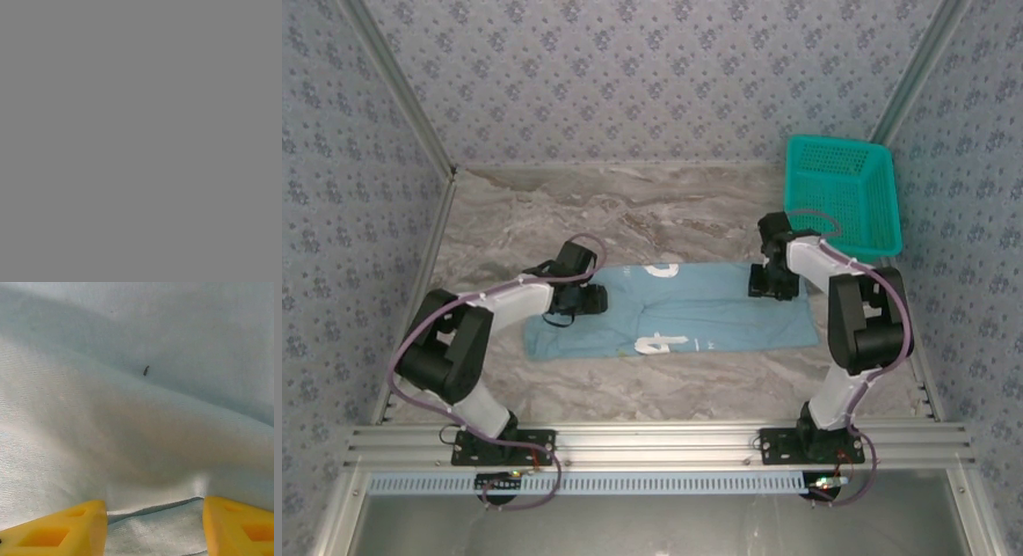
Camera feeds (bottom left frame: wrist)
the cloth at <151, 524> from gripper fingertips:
2 centimeters
